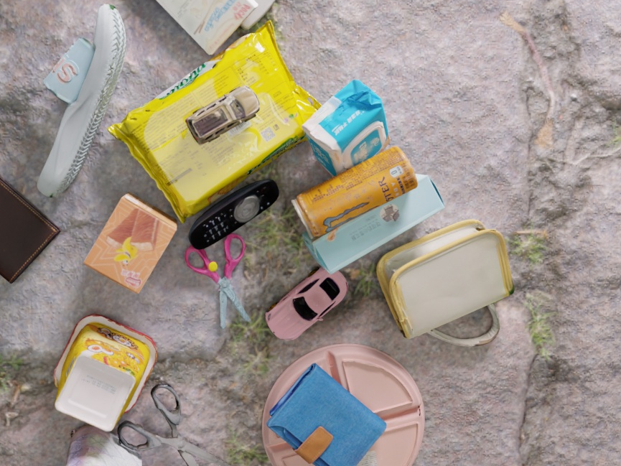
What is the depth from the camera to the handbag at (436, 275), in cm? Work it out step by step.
Edges: (379, 283), (513, 283)
Physical size across the line of sight ≈ 18.0 cm
Size in the image = 513 − 379 = 134 px
Focal length ≈ 660 px
Distance = focal length × physical size ÷ size in the image = 660 × 18.0 ÷ 134 = 88.7 cm
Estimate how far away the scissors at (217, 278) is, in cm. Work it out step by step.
Edges: (225, 238), (249, 321)
Physical size across the line of sight ≈ 11.6 cm
Size in the image = √((249 − 225)² + (321 − 238)²) = 86 px
Distance = focal length × physical size ÷ size in the image = 660 × 11.6 ÷ 86 = 89.0 cm
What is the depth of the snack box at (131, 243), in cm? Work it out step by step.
Edges: (153, 207), (110, 279)
Physical size across the line of sight ≈ 10.5 cm
Size in the image = √((153 − 110)² + (279 − 207)²) = 84 px
Distance = focal length × physical size ÷ size in the image = 660 × 10.5 ÷ 84 = 82.5 cm
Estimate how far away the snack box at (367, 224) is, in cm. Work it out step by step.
Edges: (312, 256), (437, 190)
Physical size across the line of sight ≈ 18.4 cm
Size in the image = √((437 − 312)² + (256 − 190)²) = 141 px
Distance = focal length × physical size ÷ size in the image = 660 × 18.4 ÷ 141 = 86.1 cm
